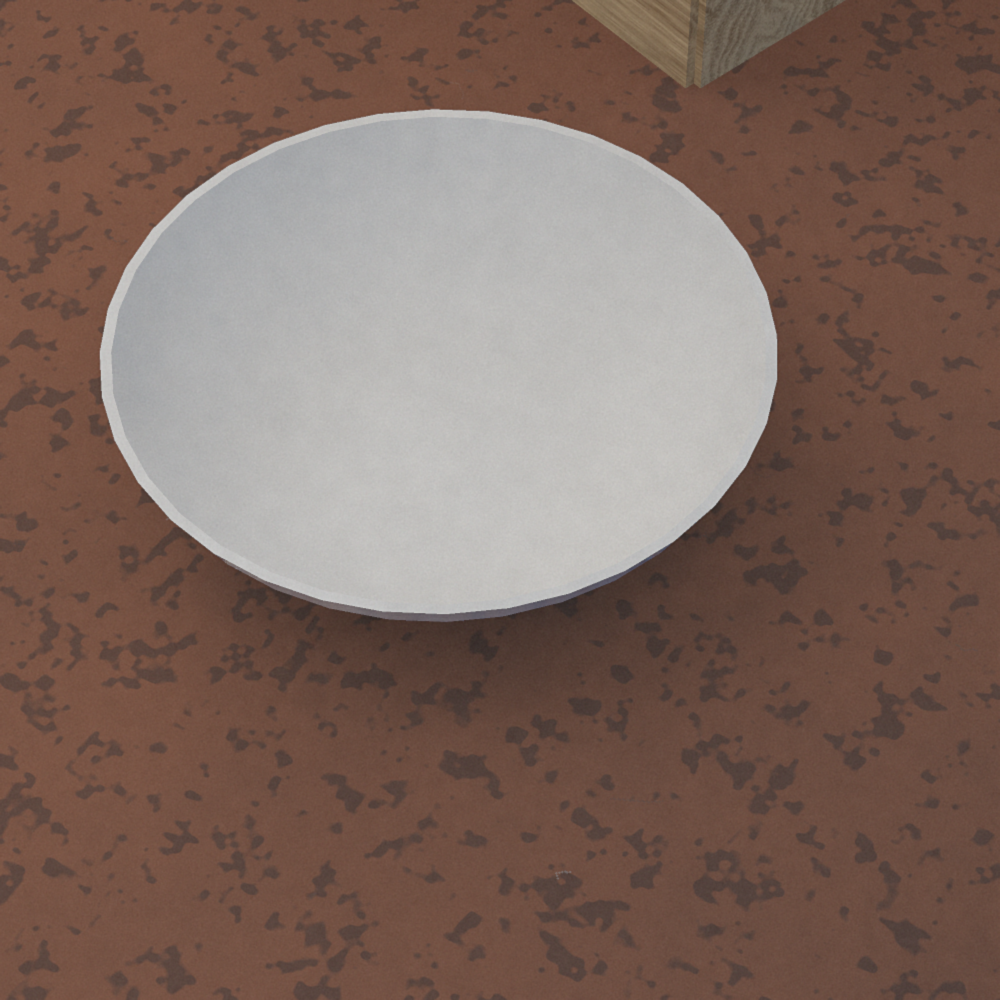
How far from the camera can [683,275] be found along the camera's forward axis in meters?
0.849

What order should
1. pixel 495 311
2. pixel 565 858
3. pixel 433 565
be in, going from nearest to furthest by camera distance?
pixel 565 858 → pixel 433 565 → pixel 495 311

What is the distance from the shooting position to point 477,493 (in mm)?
829

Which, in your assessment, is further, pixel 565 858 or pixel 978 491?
pixel 978 491

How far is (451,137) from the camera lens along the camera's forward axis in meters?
0.870

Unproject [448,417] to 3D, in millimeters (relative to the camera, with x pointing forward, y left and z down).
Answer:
(846, 14, -23)

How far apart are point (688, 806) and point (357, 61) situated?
0.292 m

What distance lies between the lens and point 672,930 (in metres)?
0.746

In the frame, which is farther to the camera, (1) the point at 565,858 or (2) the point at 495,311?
(2) the point at 495,311

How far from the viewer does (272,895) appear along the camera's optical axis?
752 mm

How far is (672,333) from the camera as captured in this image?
33.38 inches

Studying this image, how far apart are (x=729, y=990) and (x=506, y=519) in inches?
6.05

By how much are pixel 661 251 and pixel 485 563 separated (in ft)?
0.357

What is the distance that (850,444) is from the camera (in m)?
0.845

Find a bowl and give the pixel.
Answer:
(438, 364)

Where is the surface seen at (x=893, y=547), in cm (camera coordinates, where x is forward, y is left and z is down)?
(82.2, -10.7, 1.3)

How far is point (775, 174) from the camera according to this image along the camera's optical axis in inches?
35.91

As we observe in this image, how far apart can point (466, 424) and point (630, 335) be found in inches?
2.12
